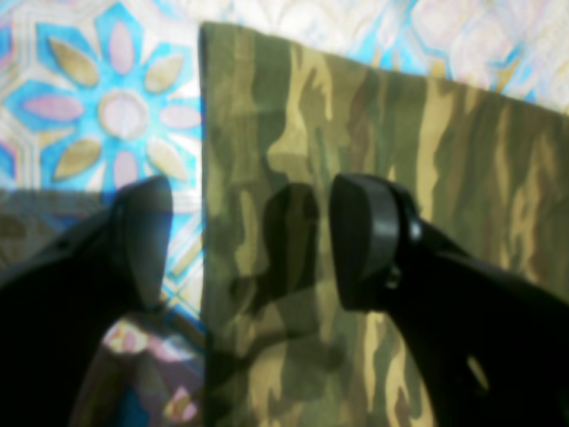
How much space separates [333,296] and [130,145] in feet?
0.331

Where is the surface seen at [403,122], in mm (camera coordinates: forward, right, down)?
(161, 57, -44)

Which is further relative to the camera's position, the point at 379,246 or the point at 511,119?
the point at 511,119

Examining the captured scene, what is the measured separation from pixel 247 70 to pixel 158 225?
7.2cm

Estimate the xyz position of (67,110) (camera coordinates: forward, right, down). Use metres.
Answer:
(0.102, -0.072, -0.034)

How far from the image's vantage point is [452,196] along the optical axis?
0.175 metres

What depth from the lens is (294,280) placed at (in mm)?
133

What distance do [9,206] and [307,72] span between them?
0.393ft

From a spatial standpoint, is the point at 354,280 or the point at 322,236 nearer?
the point at 354,280

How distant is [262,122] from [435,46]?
0.110 metres

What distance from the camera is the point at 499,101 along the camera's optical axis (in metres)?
0.193

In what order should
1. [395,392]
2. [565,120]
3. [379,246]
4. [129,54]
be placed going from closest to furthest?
[379,246] → [129,54] → [395,392] → [565,120]

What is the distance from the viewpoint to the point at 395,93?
0.522ft

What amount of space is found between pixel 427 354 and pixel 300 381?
0.071 meters

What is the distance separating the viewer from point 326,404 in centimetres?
13.8

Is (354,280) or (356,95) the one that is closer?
(354,280)

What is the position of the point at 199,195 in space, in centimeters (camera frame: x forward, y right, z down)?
(11.9, -3.2, -0.7)

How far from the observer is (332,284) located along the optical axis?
0.463ft

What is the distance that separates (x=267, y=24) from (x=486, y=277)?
12.3 centimetres

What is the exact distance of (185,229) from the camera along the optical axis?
116 mm

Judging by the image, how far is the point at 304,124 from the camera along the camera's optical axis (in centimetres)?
13.8

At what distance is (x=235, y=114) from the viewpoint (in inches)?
4.86

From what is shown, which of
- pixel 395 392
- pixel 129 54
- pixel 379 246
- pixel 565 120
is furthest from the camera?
pixel 565 120
